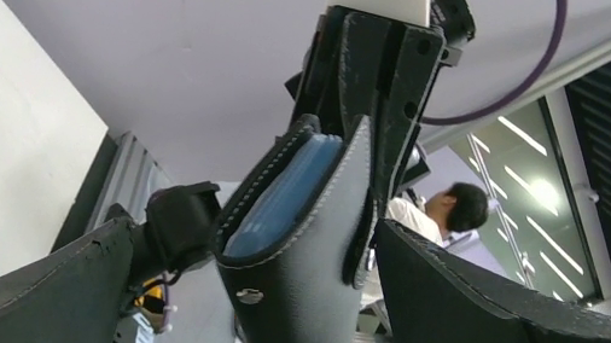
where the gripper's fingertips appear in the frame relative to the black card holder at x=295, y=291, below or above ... above
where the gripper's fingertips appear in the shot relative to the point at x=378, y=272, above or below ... above
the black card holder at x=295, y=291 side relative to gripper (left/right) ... right
